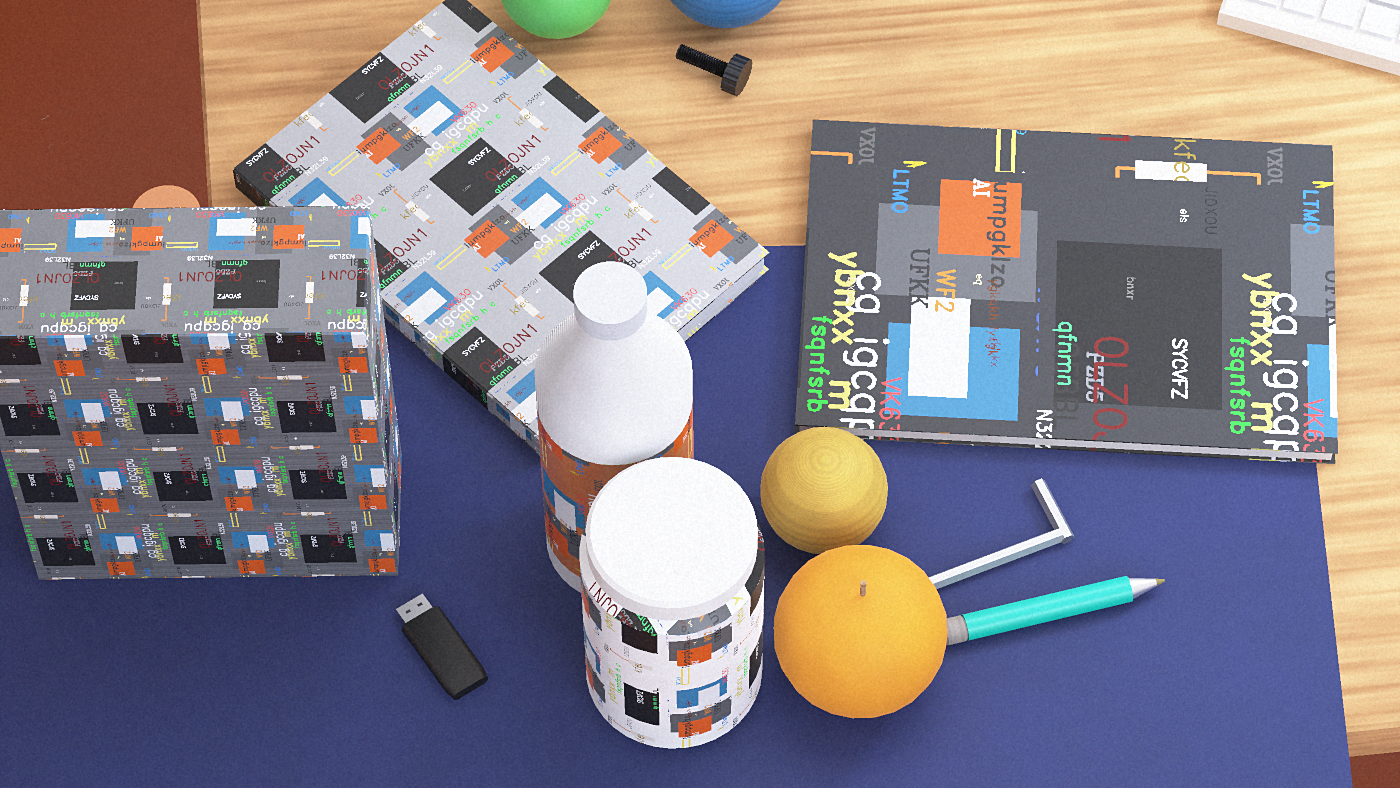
1. At what distance from the camera does the book at (1070,292) appear? Round it.
About 6 feet.
2. Say the depth of the spot at (813,511). Round it.
About 6 feet.
3. In this image, is the marker at (1047,608) over 14 feet away from the camera?
Nope.
